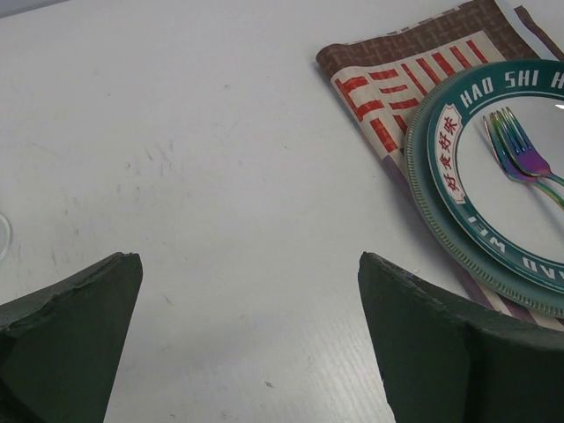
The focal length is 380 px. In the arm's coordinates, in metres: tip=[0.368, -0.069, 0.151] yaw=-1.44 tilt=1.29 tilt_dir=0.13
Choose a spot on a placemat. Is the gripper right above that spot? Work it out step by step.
Placemat: at (383, 70)
Spot straight below the gripper: (250, 316)
Offset right in the image: about 0.119 m
Offset up in the image: about 0.216 m
Image right, in the arm's axes = (cos(yaw), sin(yaw)) = (cos(-1.44), sin(-1.44)) = (0.130, -0.991)
Image up, in the arm's axes = (-sin(yaw), cos(yaw)) = (0.991, 0.130)
Move = offset right * image right + offset up * image up = 0.119 * (0.130, -0.991) + 0.216 * (0.991, 0.130) = (0.230, -0.090) m
New position = tip + move = (0.368, -0.069) + (0.230, -0.090) = (0.598, -0.159) m
Length of the move = sqrt(0.230^2 + (-0.090)^2) = 0.247 m
Lined up (within 0.02 m)? 0.247 >= 0.02, so no
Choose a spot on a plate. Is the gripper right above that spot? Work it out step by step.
Plate: at (560, 96)
Spot straight below the gripper: (250, 316)
Offset right in the image: about 0.255 m
Offset up in the image: about 0.173 m
Image right, in the arm's axes = (cos(yaw), sin(yaw)) = (cos(-1.44), sin(-1.44)) = (0.130, -0.991)
Image up, in the arm's axes = (-sin(yaw), cos(yaw)) = (0.991, 0.130)
Move = offset right * image right + offset up * image up = 0.255 * (0.130, -0.991) + 0.173 * (0.991, 0.130) = (0.205, -0.230) m
New position = tip + move = (0.368, -0.069) + (0.205, -0.230) = (0.573, -0.299) m
Length of the move = sqrt(0.205^2 + (-0.230)^2) = 0.308 m
Lined up (within 0.02 m)? 0.308 >= 0.02, so no
